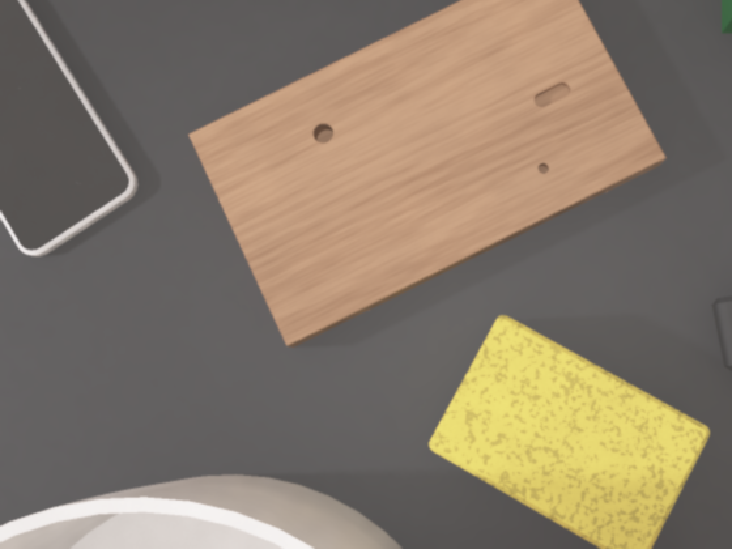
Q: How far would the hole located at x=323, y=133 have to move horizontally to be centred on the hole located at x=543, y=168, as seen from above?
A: 11.2 cm
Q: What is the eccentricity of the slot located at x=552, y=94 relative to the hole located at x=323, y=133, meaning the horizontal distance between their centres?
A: 11.7 cm
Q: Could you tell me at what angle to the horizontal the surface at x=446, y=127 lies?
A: 0 deg
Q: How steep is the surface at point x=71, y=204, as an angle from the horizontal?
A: 0 deg
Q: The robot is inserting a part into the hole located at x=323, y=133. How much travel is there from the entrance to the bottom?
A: 1.3 cm
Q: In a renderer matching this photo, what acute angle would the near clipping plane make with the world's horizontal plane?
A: 9 deg
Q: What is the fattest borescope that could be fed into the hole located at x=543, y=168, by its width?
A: 0.5 cm
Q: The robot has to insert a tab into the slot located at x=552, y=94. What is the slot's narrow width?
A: 0.8 cm
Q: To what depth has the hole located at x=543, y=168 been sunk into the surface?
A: 0.7 cm
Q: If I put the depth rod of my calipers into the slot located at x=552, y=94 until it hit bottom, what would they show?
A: 0.5 cm
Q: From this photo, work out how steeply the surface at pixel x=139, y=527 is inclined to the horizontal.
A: 0 deg
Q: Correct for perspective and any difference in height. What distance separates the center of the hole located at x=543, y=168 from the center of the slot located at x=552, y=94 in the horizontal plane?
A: 3.8 cm
